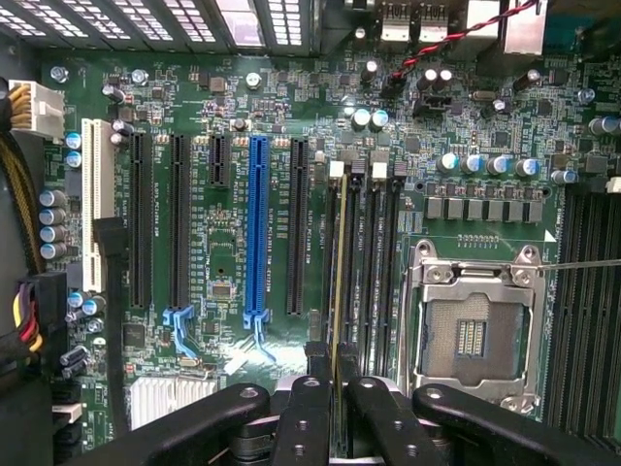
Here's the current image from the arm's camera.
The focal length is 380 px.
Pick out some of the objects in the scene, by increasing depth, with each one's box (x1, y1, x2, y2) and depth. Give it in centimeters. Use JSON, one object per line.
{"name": "silver cylindrical capacitor", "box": [416, 69, 438, 91], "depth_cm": 18.4}
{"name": "silver cylindrical capacitor", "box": [512, 69, 541, 92], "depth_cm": 18.4}
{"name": "white expansion slot", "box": [82, 118, 114, 292], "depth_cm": 18.6}
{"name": "silver cylindrical capacitor", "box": [102, 84, 125, 104], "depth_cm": 18.6}
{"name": "silver cylindrical capacitor", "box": [351, 109, 371, 130], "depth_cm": 19.0}
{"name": "black expansion slot", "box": [169, 135, 191, 309], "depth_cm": 19.0}
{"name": "silver cylindrical capacitor", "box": [515, 158, 539, 177], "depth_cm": 19.1}
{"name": "silver cylindrical capacitor", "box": [460, 154, 481, 174], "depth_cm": 19.1}
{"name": "silver cylindrical capacitor", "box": [486, 156, 508, 176], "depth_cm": 19.1}
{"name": "black expansion slot", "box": [209, 135, 231, 188], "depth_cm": 19.1}
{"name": "silver cylindrical capacitor", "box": [437, 152, 459, 173], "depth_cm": 19.1}
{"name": "green computer motherboard", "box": [44, 49, 618, 449], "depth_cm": 19.3}
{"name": "black expansion slot", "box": [127, 133, 153, 309], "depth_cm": 19.4}
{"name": "black expansion slot", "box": [286, 138, 309, 316], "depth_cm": 19.4}
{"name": "silver cylindrical capacitor", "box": [39, 189, 67, 208], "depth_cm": 19.4}
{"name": "silver cylindrical capacitor", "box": [551, 170, 578, 185], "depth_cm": 19.5}
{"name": "silver cylindrical capacitor", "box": [40, 242, 67, 260], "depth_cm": 19.6}
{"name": "silver cylindrical capacitor", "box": [40, 225, 68, 243], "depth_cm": 19.6}
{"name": "silver cylindrical capacitor", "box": [82, 295, 106, 316], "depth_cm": 19.9}
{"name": "silver cylindrical capacitor", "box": [59, 346, 89, 366], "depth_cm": 20.5}

